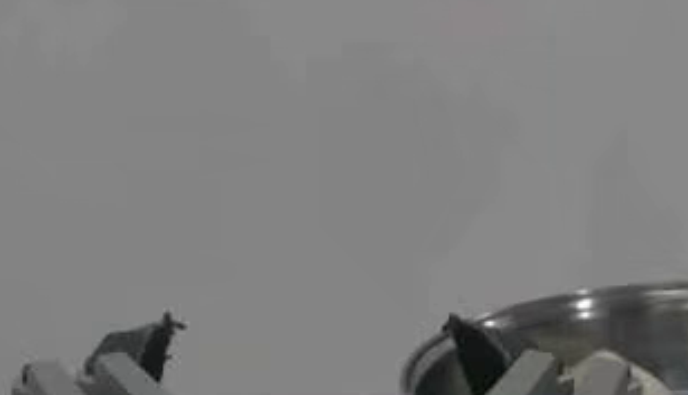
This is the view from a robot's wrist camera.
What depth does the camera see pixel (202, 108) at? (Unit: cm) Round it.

64

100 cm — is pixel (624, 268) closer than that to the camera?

Yes.

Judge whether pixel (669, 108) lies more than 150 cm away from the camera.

No.

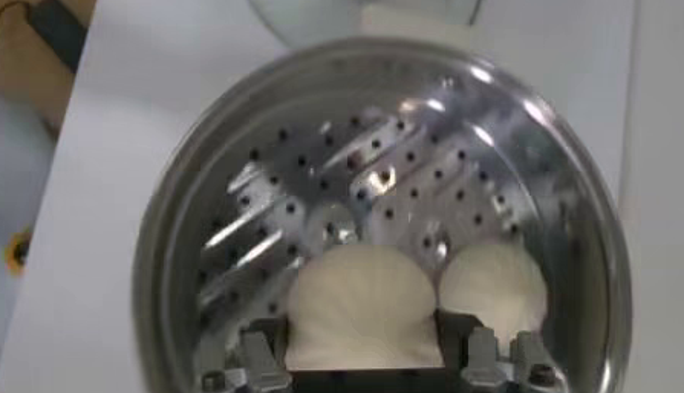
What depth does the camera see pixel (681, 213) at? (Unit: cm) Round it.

58

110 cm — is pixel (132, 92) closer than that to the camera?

Yes.

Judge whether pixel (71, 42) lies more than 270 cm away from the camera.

No.

